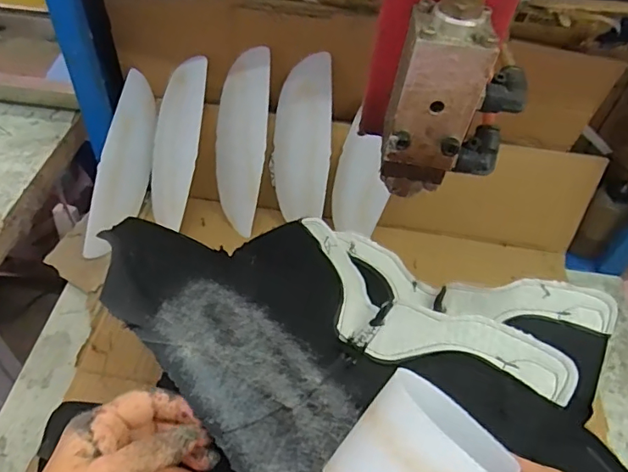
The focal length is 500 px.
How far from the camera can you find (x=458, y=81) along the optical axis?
0.22 meters

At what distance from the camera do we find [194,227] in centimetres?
63.1

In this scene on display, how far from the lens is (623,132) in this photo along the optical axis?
0.61 m

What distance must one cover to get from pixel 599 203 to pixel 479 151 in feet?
1.45

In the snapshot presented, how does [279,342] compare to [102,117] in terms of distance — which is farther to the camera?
[102,117]

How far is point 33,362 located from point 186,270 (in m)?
0.26

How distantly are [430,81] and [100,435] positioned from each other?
24.9cm

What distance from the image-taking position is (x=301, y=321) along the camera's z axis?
1.260 feet

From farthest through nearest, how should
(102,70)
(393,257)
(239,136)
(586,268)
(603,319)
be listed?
(586,268), (239,136), (102,70), (393,257), (603,319)

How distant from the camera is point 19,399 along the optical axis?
47.9cm

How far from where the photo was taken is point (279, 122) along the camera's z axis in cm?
59.2

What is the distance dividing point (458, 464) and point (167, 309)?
207 mm

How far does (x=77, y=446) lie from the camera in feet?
0.85

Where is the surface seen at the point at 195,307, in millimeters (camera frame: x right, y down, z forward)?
(-84, 51, 351)

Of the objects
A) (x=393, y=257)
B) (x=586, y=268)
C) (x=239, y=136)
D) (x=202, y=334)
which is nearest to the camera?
(x=202, y=334)

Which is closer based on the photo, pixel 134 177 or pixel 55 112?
pixel 134 177

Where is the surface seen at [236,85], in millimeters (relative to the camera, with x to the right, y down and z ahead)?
(-91, -174, 575)

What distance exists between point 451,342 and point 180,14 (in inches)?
16.65

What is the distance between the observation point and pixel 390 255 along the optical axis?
1.572 ft

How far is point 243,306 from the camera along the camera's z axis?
0.36m

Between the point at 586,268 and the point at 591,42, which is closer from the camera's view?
the point at 591,42

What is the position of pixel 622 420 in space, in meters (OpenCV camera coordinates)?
(0.306, 0.184, 0.521)

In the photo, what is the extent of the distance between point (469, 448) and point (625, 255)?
1.446 feet
